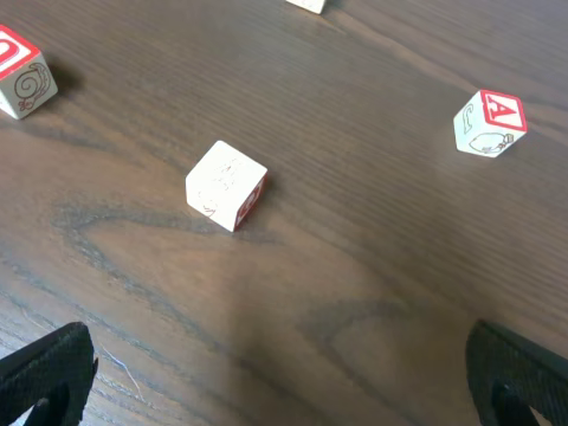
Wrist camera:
Prompt: Which way sideways should the pale cube at pixel column 491, row 122 move so that it sits halfway across the photo horizontally?
Response: left

Prompt: Will moving the gripper forward by 300 mm overshoot the pale cube at pixel column 491, row 122 at the fingertips?
Response: yes

Prompt: In the photo, which way is away from the pale cube at pixel column 491, row 122 for the gripper, vertically speaking?
Response: down

